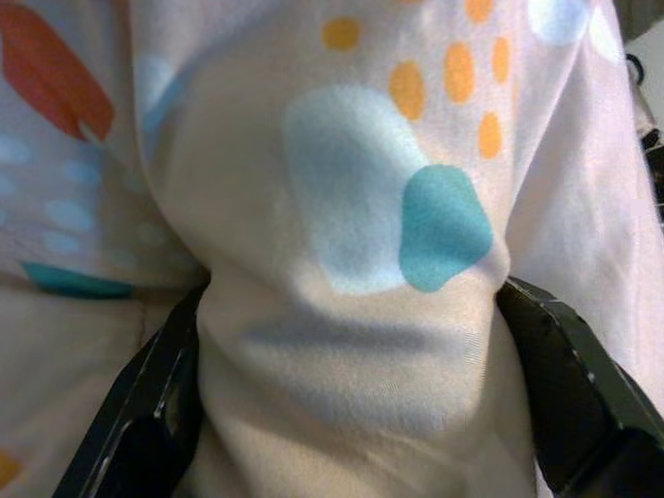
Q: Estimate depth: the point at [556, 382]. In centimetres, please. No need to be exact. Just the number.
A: 8
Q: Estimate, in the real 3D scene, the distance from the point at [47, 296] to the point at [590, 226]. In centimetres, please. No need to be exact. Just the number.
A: 12
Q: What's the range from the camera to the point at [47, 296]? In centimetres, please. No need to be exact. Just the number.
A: 9
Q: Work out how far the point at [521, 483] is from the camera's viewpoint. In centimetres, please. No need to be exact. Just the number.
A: 8
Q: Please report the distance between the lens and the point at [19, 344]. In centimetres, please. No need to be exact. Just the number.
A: 9
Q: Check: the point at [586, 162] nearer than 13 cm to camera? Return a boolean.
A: True
